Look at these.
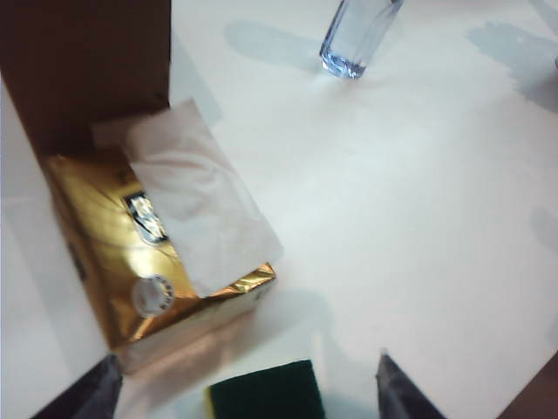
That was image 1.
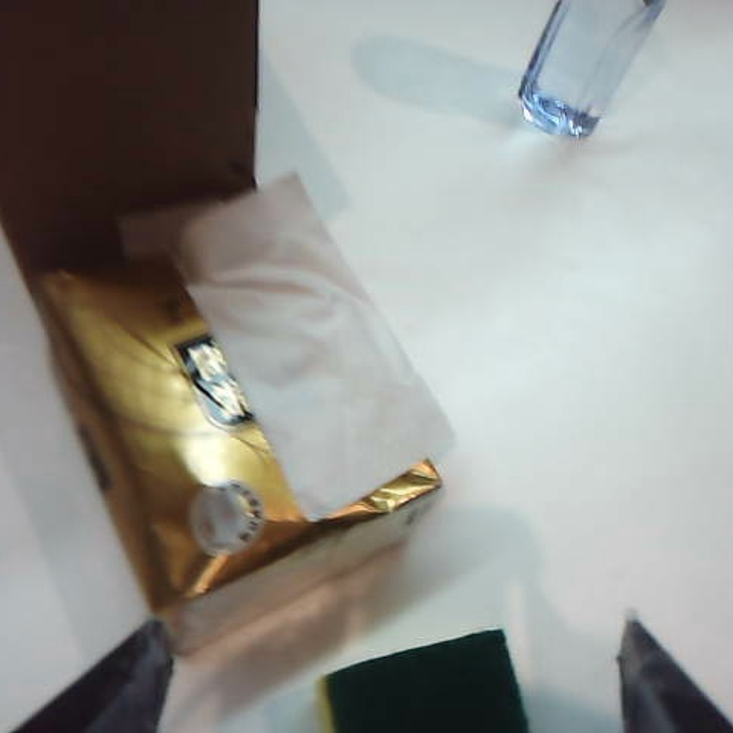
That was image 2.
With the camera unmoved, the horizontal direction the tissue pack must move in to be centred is right.
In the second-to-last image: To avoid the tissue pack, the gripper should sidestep right.
